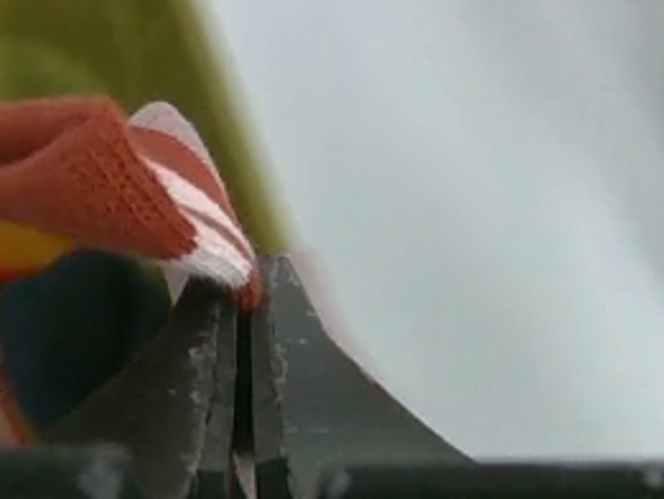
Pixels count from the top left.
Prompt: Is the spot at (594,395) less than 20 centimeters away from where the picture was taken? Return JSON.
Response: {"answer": false}

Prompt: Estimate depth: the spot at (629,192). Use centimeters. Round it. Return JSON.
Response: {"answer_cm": 54}

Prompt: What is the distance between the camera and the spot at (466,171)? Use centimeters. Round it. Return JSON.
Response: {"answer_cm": 52}

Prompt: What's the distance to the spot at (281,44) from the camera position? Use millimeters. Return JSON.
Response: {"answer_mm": 525}

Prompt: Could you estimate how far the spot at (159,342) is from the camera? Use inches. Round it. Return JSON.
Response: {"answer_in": 4}

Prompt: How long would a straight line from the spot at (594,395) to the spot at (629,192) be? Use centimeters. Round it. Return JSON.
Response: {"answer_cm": 11}

